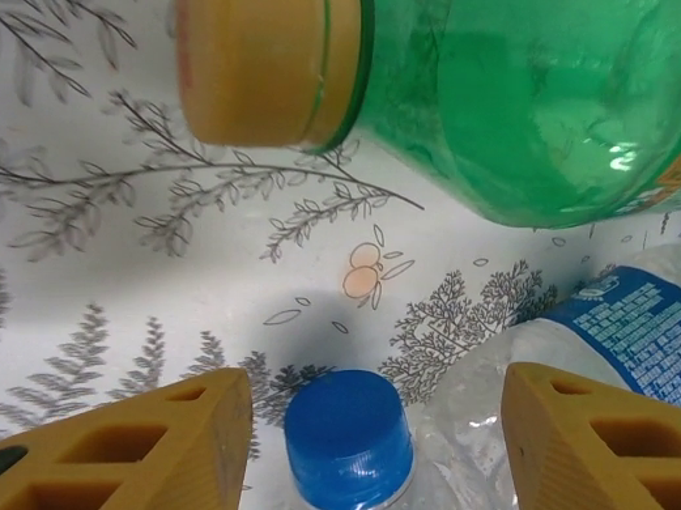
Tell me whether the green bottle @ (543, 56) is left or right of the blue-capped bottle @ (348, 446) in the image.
right
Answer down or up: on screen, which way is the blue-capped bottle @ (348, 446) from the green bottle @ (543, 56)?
down
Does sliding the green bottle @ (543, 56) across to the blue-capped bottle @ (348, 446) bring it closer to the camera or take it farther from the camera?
farther
